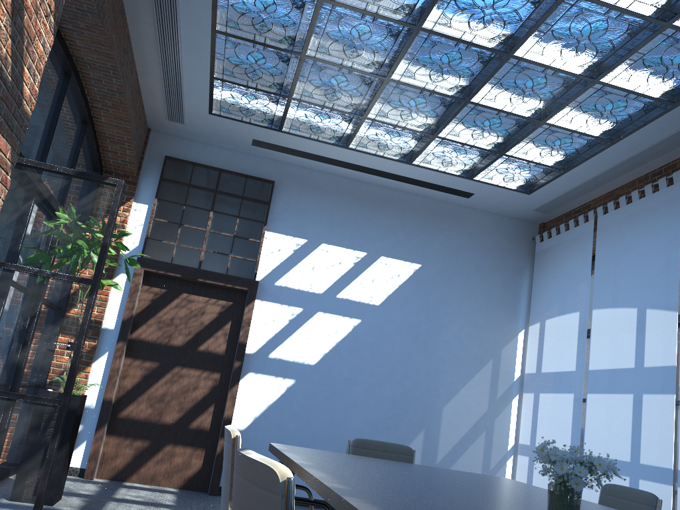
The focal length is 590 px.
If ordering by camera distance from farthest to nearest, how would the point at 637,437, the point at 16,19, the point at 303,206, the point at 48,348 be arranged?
the point at 303,206, the point at 637,437, the point at 48,348, the point at 16,19

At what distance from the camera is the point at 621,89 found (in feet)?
15.9

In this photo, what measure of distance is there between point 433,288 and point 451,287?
0.82ft

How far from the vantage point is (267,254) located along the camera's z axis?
23.4 ft

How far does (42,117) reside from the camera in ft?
15.7

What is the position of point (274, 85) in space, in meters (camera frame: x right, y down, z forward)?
(-0.63, -1.85, 5.66)

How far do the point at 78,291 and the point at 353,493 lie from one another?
281 centimetres

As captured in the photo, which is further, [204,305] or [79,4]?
[204,305]

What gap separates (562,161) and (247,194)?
3.60 metres

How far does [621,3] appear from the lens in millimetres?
3938

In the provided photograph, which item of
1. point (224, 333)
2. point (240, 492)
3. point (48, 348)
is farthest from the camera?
point (224, 333)

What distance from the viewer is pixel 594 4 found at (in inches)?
157

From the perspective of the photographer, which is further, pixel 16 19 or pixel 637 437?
pixel 637 437

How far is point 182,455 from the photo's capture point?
6.54m

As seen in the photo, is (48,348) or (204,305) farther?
(204,305)

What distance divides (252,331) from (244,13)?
11.6ft

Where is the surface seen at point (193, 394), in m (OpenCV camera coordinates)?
(-1.66, 1.31, 6.68)

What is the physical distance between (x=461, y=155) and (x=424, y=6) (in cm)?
239

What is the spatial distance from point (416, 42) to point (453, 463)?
489 centimetres

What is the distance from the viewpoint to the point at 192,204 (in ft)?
22.9

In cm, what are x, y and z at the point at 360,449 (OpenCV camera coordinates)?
(16, 130, 447)

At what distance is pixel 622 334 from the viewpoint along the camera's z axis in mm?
5862

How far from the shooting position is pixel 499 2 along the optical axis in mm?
4105
